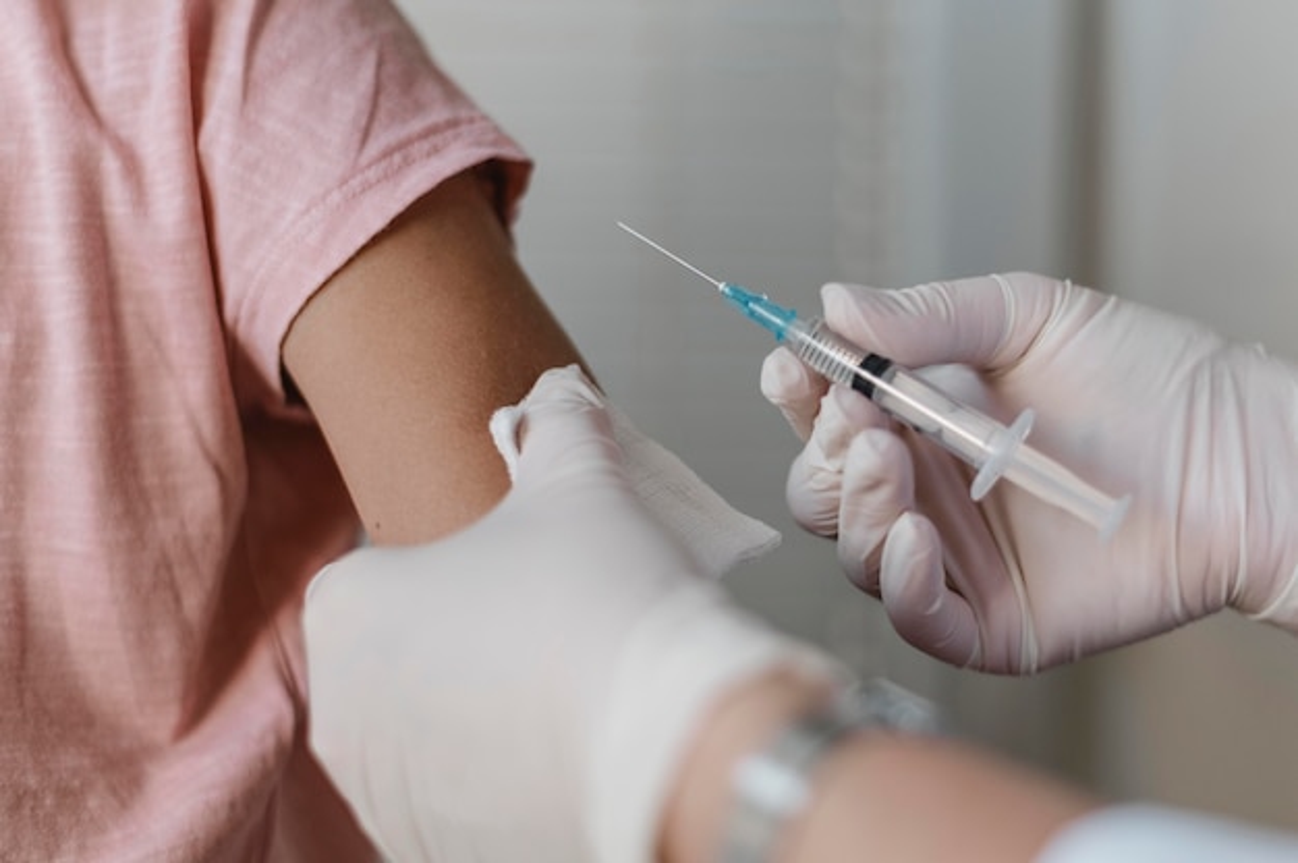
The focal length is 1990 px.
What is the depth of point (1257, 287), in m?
0.437
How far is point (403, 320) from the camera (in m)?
0.382
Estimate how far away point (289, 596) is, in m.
0.421
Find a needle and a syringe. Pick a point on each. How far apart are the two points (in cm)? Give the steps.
Needle: at (670, 256), depth ≈ 40.2 cm
Syringe: at (925, 409), depth ≈ 37.0 cm
Offset in the image plane ≈ 5.7 cm
Depth offset = 40.2 - 37.0 = 3.2 cm
Distance = √(offset in the image plane² + depth offset²) = √(5.7² + 3.2²) = 6.5 cm
